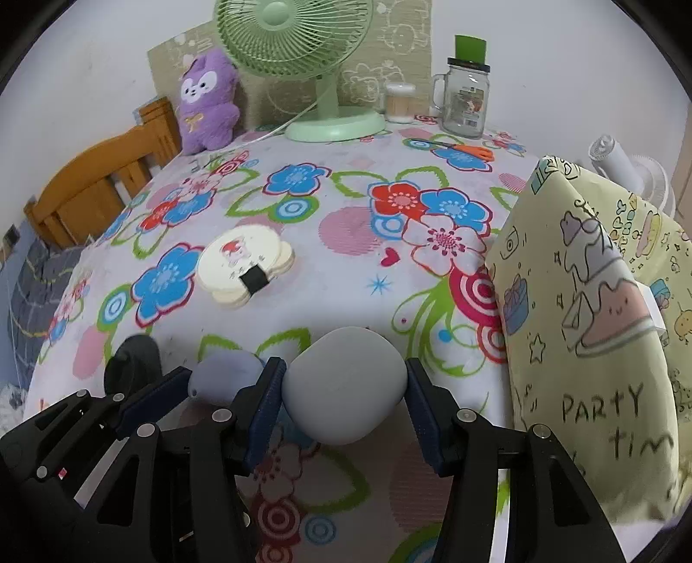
How far does the camera sit from the surface at (356, 452)?
Answer:
11.5 centimeters from the camera.
Find the distance between the larger grey case at (344, 386) and the camera.
Answer:
Maybe 10.1 centimeters.
Could you check which is nearer to the camera, the cream bear-shaped case at (242, 269) or the surface at (302, 83)?
Answer:
The cream bear-shaped case at (242, 269) sits closer.
Could you check which is nearer to the camera, the surface at (390, 454) or the purple plush at (208, 104)?
Answer:
the surface at (390, 454)
please estimate depth for the cotton-swab tub at (398, 103)
Answer:
37.3 centimeters, roughly.
Can you tell me whether the surface at (537, 300) or the surface at (429, 174) is closer to the camera?
Answer:
Should be the surface at (537, 300).
Depth to the surface at (309, 420), please.
Answer:
Depth: 9.6 centimeters.
I want to know how far the cotton-swab tub at (398, 103) is from the cream bear-shaped case at (242, 269).
Answer:
It comes to 41.0 centimeters.
